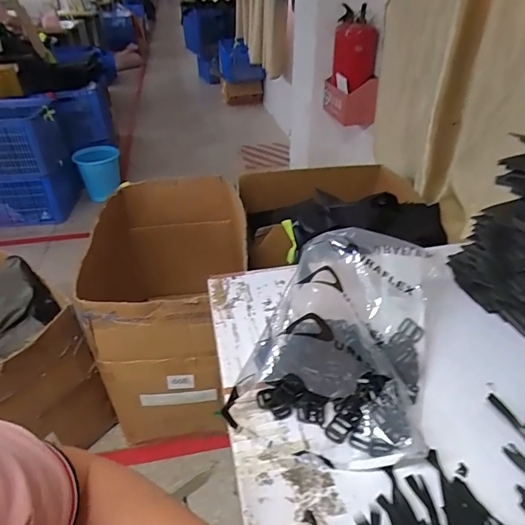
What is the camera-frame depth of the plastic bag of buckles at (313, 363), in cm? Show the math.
Edge pixels: (347, 227), (347, 469)
Actual size across the view ≈ 33.6 cm
Apparent size = 469 - 227 = 242 px
Focal length ≈ 410 px
Depth = focal length * actual size / apparent size = 410 * 33.6 / 242 = 56.9 cm
